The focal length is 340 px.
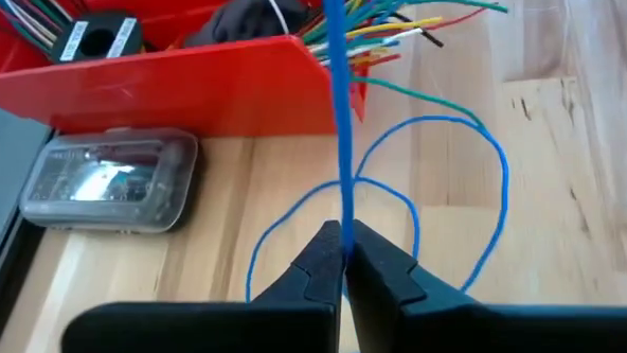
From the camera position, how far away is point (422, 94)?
0.226 m

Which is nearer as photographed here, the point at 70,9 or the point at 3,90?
the point at 3,90

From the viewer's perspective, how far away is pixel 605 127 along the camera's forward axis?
0.602 ft

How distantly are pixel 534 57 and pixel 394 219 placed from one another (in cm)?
13.1

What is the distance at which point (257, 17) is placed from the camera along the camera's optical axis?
0.687 feet

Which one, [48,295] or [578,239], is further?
[48,295]

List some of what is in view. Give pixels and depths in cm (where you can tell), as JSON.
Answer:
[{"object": "thin blue cord", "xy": [338, 106]}, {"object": "black tape roll", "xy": [99, 37], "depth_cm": 24.2}, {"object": "red bin", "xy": [166, 80], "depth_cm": 18.5}, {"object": "clear plastic case", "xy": [113, 180]}]

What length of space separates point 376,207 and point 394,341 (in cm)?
14.9

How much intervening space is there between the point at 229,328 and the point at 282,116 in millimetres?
189

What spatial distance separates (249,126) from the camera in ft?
0.775

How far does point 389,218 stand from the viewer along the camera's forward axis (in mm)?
202

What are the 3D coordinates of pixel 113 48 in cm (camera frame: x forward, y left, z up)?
(23.5, 13.9, 8.9)

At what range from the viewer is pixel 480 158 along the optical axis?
0.199 meters

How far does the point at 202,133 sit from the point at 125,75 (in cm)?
7.7

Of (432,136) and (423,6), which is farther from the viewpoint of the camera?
(423,6)

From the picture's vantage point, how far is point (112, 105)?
8.96 inches

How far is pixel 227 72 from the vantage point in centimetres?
17.1

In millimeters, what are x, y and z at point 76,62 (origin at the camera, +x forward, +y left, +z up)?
(232, 163, 79)
